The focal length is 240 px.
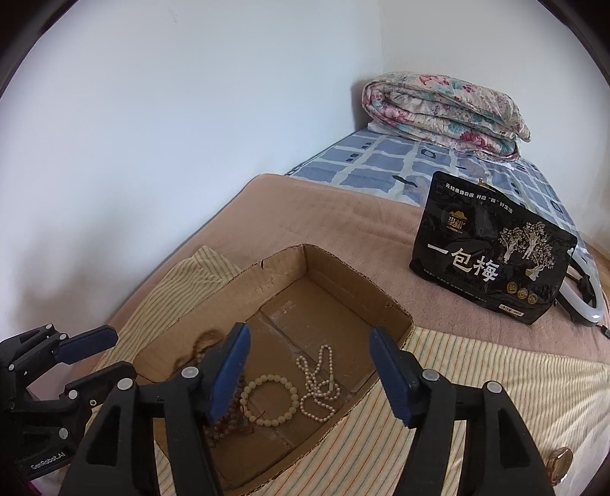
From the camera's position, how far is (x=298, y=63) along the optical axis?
1.716 feet

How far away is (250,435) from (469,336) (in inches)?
11.13

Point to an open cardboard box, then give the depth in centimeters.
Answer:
(282, 267), 28.9 centimeters

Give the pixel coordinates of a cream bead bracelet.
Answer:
(270,399)

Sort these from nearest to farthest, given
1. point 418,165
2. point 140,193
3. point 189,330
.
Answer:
point 189,330
point 140,193
point 418,165

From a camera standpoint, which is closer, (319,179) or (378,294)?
(378,294)

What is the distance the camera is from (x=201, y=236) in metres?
0.424

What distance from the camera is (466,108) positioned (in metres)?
0.645

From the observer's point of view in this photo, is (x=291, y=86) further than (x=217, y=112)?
Yes

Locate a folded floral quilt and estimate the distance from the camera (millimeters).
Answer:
(446,110), 707 millimeters

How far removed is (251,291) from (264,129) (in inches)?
17.08

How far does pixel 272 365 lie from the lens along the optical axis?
23.3 cm

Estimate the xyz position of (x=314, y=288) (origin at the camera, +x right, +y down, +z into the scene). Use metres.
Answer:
(0.013, 0.053, 0.303)

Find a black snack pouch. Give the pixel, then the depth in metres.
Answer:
[492,260], 0.237 metres

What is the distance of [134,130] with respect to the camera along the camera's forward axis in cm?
26.8

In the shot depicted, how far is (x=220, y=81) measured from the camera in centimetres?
36.5

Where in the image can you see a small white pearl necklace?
[318, 382]

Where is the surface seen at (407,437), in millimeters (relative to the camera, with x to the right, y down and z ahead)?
(102, 185, 160)

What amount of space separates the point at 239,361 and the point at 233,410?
0.153 m

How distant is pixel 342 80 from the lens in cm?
75.0

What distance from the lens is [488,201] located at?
222 millimetres

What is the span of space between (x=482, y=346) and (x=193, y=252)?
18.59 inches

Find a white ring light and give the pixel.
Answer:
(584,301)
